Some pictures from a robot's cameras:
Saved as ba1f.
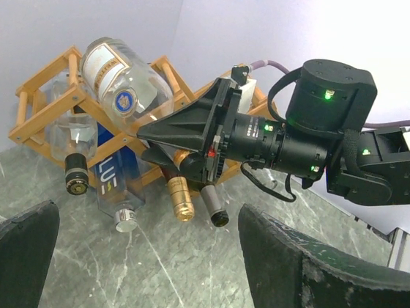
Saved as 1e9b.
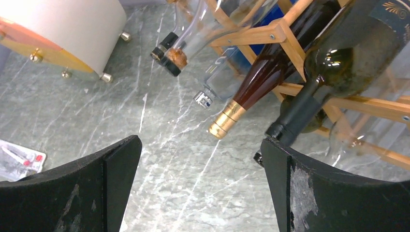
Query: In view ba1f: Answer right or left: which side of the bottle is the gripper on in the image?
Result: right
